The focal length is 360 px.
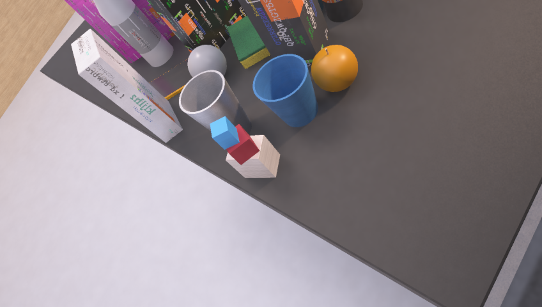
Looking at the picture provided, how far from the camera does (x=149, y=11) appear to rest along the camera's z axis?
0.732 metres

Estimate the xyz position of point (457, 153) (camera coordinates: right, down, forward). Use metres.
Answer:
(0.212, 0.000, 0.413)

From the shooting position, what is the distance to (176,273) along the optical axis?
1.622m

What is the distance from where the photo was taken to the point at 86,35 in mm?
532

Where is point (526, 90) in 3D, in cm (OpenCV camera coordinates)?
(29.1, -7.2, 41.5)

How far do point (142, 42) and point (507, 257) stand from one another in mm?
1207

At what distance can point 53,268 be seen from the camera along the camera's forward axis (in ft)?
6.439

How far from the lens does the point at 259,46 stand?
24.02 inches

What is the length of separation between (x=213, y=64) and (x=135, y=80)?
12.6 cm

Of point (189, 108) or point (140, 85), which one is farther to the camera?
point (140, 85)

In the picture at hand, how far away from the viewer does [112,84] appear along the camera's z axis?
51.6 cm

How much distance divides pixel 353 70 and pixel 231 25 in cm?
28.7

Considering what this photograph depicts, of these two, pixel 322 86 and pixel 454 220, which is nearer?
pixel 454 220

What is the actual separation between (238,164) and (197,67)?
0.212 m

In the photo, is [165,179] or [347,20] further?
[165,179]

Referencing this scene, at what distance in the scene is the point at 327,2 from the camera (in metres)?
0.568

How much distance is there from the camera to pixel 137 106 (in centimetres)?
55.7
